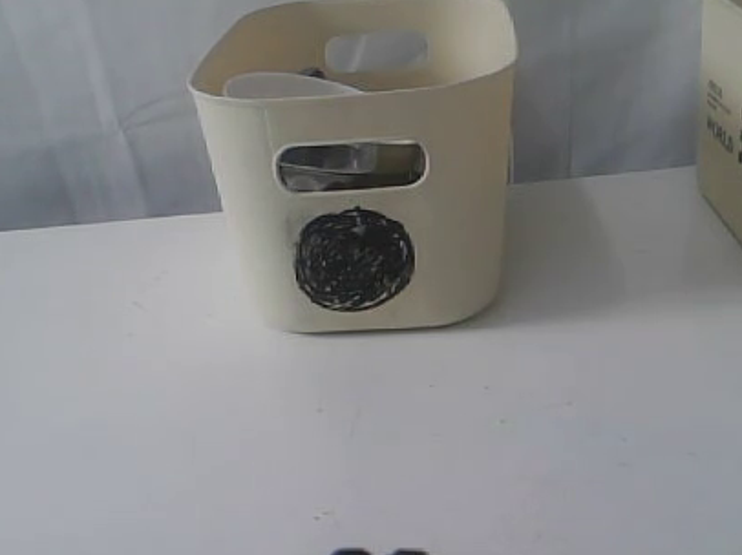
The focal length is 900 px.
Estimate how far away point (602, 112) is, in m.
0.75
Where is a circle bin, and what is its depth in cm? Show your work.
Location: (364, 196)
Endpoints: (214, 171), (509, 154)
Size in pixels = √((509 − 214)² + (171 − 154)²) = 295 px
Real size ≈ 15.7 cm
Distance from the camera = focal length × real size ÷ size in pixels = 900 × 15.7 ÷ 295 = 47.9 cm
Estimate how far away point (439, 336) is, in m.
0.52
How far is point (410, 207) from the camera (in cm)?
47.2
